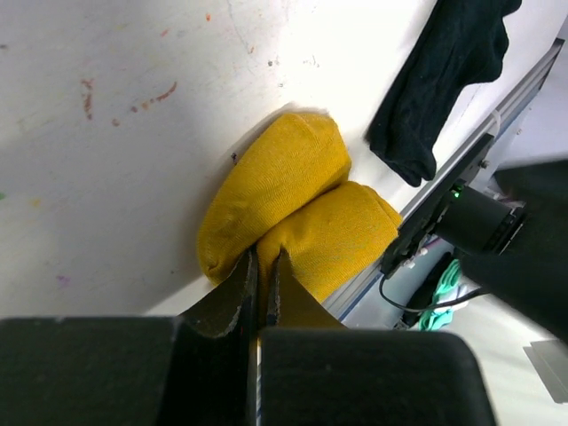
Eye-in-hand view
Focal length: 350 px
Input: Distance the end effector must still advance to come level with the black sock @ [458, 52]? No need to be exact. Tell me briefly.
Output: The black sock @ [458, 52]: 0.11 m.
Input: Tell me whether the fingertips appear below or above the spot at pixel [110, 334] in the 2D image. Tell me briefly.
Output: In the 2D image, the fingertips are above the spot at pixel [110, 334].
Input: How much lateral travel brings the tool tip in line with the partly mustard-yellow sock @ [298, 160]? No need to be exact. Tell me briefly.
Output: Close to 0.01 m right.
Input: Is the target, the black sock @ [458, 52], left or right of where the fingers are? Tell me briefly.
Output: Confirmed: right.
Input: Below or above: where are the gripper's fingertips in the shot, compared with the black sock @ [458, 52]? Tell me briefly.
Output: In the shot, the gripper's fingertips are below the black sock @ [458, 52].
